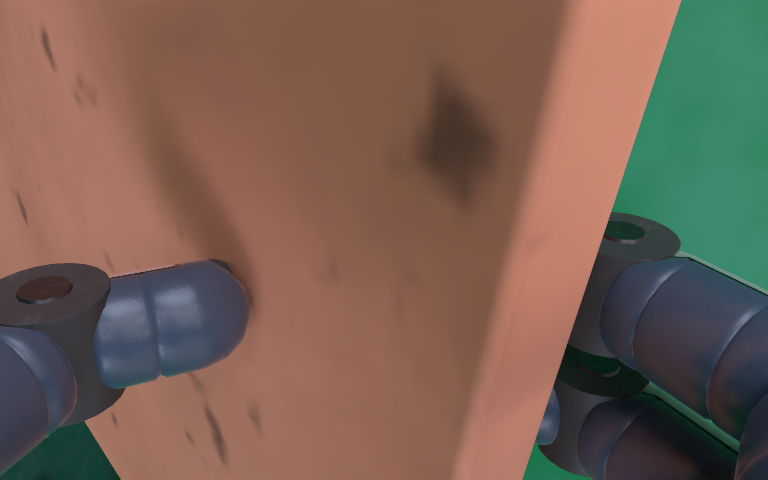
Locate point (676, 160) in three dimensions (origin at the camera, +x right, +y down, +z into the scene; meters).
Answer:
(0.275, -0.075, 0.644)

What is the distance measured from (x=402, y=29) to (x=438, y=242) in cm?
2.3

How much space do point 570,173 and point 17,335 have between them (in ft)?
0.244

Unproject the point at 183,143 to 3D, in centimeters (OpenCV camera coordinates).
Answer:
(-3.5, -1.7, 11.9)

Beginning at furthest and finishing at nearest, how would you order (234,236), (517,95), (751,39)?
(751,39) > (234,236) > (517,95)

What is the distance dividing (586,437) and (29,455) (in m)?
1.217

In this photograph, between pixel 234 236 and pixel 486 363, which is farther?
pixel 234 236

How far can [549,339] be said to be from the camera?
83mm

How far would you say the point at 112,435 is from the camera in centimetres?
24.2

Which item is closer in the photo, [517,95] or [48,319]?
[517,95]

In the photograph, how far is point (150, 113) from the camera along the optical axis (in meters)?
0.127

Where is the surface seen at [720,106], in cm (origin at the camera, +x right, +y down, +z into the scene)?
(29.9, -11.9, 61.0)

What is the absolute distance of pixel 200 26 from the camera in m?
0.102

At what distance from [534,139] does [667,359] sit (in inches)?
1.54

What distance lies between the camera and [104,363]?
0.331ft

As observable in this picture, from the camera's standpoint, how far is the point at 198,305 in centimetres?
10.5

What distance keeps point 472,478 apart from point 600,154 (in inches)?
1.79

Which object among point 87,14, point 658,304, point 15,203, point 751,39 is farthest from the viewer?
point 751,39

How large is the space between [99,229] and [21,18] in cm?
5.5

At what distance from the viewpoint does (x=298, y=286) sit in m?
0.104

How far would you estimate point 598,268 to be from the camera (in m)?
0.093

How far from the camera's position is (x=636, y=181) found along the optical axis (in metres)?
0.668

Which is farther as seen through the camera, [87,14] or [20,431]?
[87,14]
